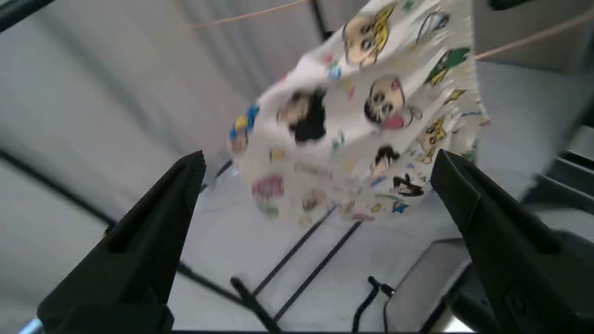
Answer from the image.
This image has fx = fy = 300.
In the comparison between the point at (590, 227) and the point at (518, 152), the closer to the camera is the point at (590, 227).
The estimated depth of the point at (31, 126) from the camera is 111.8 centimetres.
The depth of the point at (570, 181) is 106.5 centimetres.
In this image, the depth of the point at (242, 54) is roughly 146.9 centimetres.
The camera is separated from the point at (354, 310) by 106.9 centimetres.
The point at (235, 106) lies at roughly 163.2 centimetres from the camera.
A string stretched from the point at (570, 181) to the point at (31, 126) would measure 198.8 centimetres.
